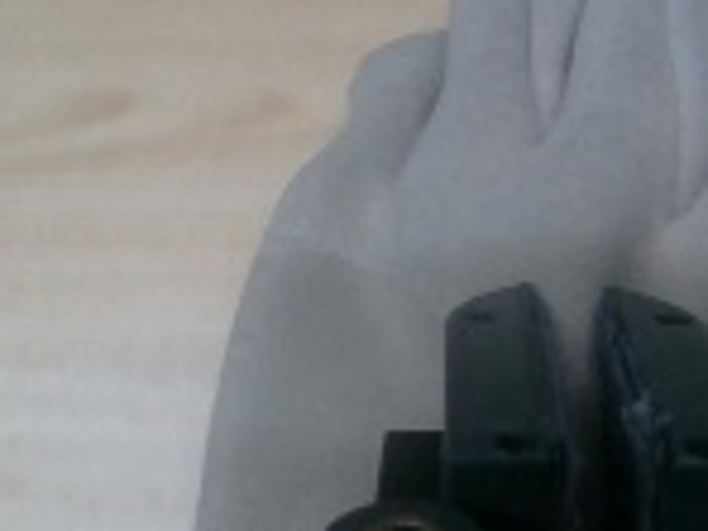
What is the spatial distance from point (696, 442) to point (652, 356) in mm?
14

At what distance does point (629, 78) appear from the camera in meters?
0.16

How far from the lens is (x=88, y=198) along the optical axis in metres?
0.22

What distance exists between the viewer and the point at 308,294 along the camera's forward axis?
162 millimetres

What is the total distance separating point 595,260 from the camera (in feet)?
0.43

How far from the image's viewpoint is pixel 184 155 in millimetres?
223

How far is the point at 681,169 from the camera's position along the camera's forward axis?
0.14 m

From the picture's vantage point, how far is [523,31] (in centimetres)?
18.1

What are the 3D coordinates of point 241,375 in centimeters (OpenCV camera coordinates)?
(-1.7, 1.7, 16.3)

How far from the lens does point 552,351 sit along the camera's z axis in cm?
9.5

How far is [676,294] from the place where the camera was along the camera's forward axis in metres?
0.13

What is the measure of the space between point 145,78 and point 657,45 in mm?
119

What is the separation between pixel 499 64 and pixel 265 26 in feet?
0.27

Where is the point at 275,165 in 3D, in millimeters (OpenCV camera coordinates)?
(-15, -20, 216)

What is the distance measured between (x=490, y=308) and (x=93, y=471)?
103 mm

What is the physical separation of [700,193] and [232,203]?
0.10m

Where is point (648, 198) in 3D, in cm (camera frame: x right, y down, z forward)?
(4.0, -0.9, 13.7)
